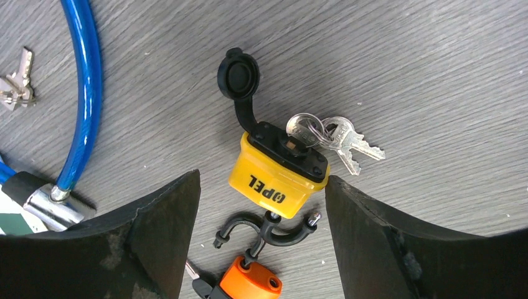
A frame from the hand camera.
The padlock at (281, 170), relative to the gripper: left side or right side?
Right.
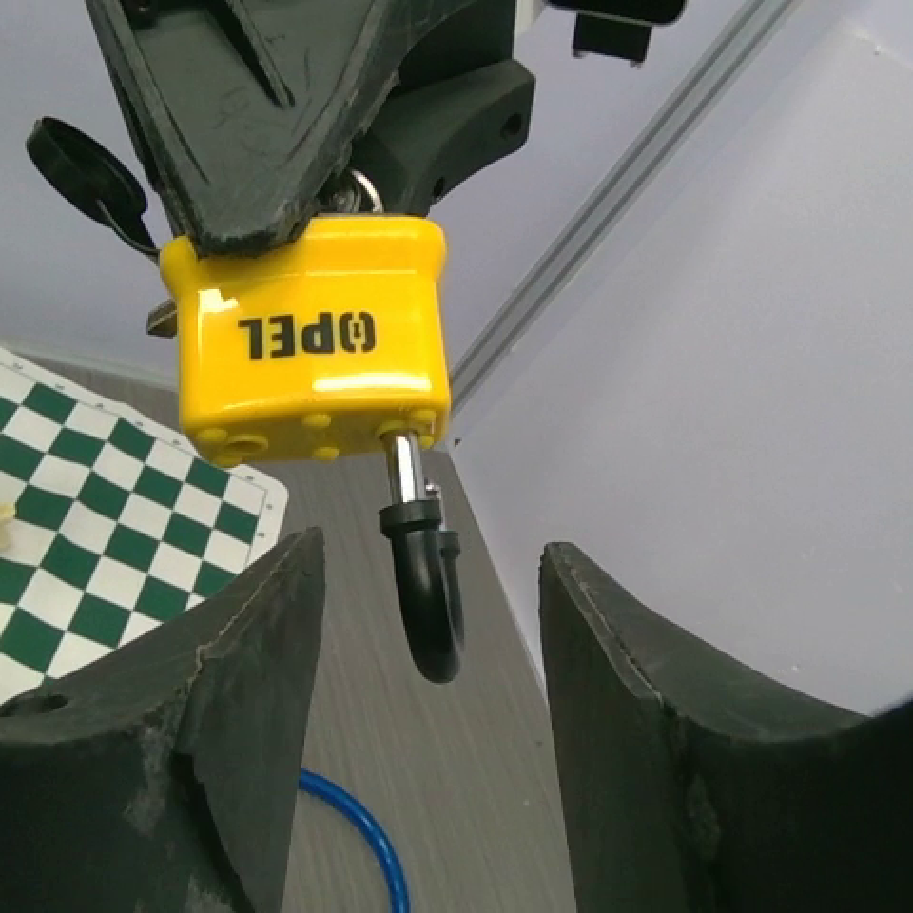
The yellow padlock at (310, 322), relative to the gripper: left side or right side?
Left.
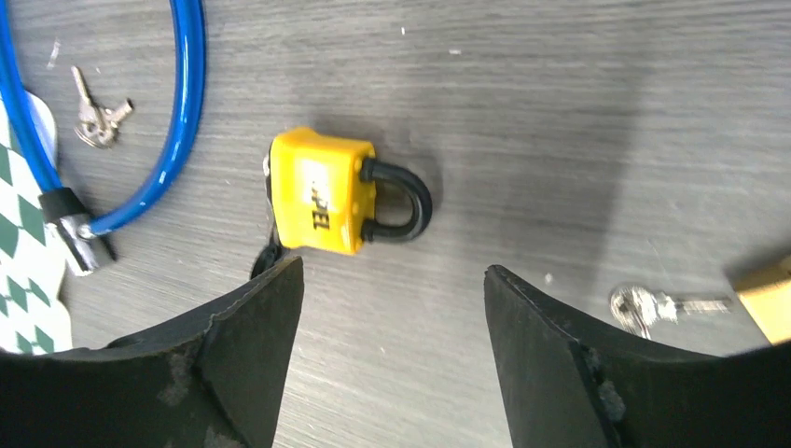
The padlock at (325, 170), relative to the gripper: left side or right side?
Left.
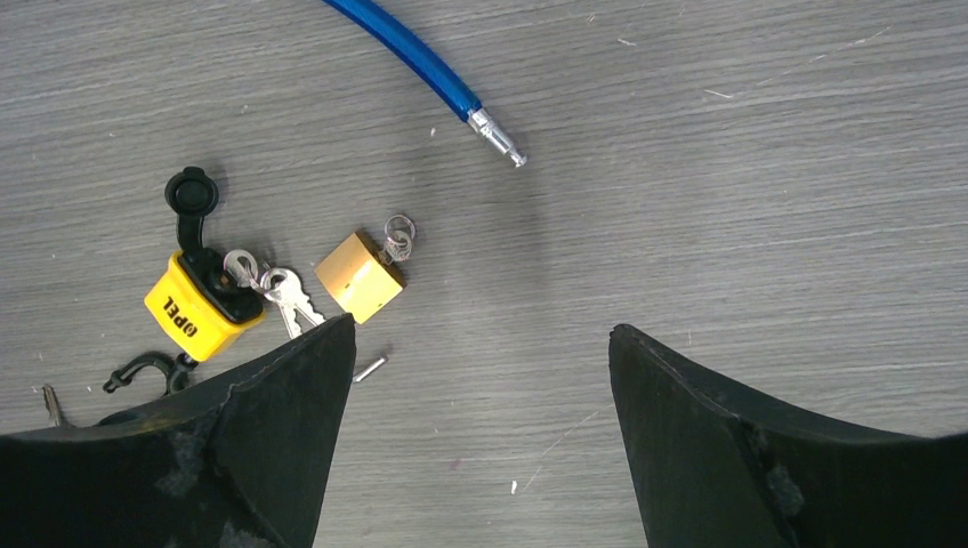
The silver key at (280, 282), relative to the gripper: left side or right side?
Left.
